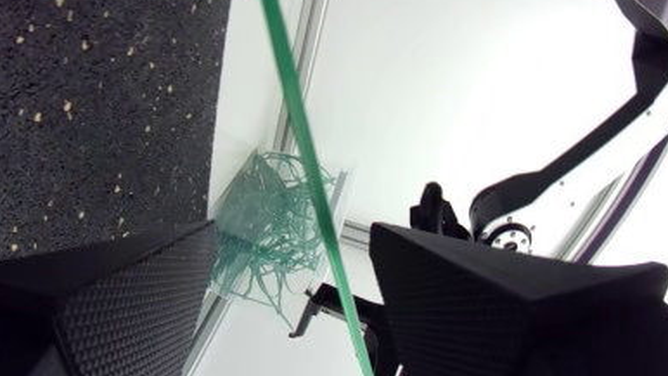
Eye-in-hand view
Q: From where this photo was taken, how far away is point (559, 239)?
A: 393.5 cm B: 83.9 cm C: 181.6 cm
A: B
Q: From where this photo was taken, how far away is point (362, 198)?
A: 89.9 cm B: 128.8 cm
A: A
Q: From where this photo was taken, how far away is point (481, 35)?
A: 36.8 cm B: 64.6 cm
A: B
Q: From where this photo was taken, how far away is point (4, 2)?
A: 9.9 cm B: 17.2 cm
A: A
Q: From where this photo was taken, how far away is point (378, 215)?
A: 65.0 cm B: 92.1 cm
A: B
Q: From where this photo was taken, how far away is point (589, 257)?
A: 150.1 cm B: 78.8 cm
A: B
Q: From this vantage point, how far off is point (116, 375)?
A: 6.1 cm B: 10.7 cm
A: A
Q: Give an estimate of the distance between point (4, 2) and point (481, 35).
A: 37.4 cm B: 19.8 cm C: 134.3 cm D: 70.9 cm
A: D
